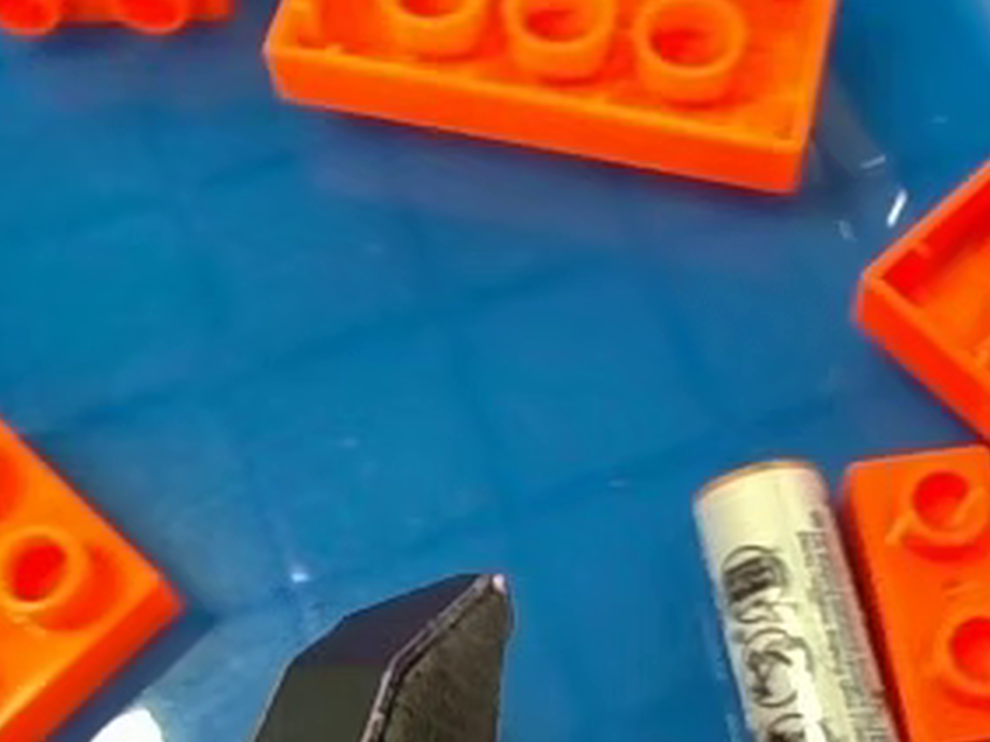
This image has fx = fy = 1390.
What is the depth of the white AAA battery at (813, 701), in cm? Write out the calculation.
Actual size ≈ 1.4 cm
Edge pixels: (745, 720), (880, 684)
Size in pixels = √((880 − 745)² + (720 − 684)²) = 140 px
Depth = focal length × actual size ÷ size in pixels = 1390 × 1.4 ÷ 140 = 13.9 cm
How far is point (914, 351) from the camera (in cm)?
15.6
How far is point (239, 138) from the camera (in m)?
0.17
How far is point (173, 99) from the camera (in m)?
0.17
